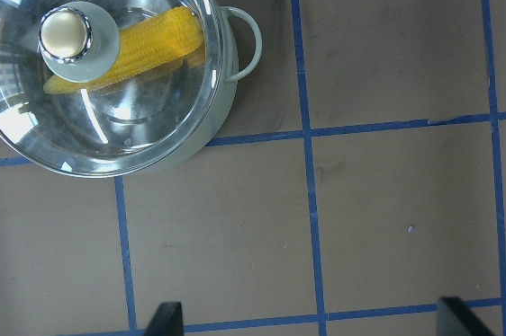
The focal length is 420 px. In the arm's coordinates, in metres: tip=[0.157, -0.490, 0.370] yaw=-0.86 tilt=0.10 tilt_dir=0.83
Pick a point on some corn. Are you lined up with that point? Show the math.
Corn: at (170, 35)
Spot straight below the gripper: (290, 202)
Offset right in the picture ≈ -0.122 m
Offset up in the picture ≈ 0.186 m
Picture right, in the arm's axes = (cos(yaw), sin(yaw)) = (cos(-0.86), sin(-0.86)) = (0.652, -0.758)
Picture up, in the arm's axes = (-sin(yaw), cos(yaw)) = (0.758, 0.652)
Move = offset right × picture right + offset up × picture up = -0.122 × (0.652, -0.758) + 0.186 × (0.758, 0.652) = (0.061, 0.214) m
Target = tip + move = (0.157, -0.490) + (0.061, 0.214) = (0.218, -0.276) m
Distance to move = √(0.061² + 0.214²) = 0.223 m
Lined up (within 0.02 m)? 0.223 ≥ 0.02, so no
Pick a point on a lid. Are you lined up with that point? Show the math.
Lid: at (104, 42)
Spot straight below the gripper: (290, 202)
Offset right in the picture ≈ -0.158 m
Offset up in the picture ≈ 0.158 m
Picture right, in the arm's axes = (cos(yaw), sin(yaw)) = (cos(-0.86), sin(-0.86)) = (0.652, -0.758)
Picture up, in the arm's axes = (-sin(yaw), cos(yaw)) = (0.758, 0.652)
Move = offset right × picture right + offset up × picture up = -0.158 × (0.652, -0.758) + 0.158 × (0.758, 0.652) = (0.017, 0.223) m
Target = tip + move = (0.157, -0.490) + (0.017, 0.223) = (0.174, -0.267) m
Distance to move = √(0.017² + 0.223²) = 0.224 m
Lined up (within 0.02 m)? 0.224 ≥ 0.02, so no
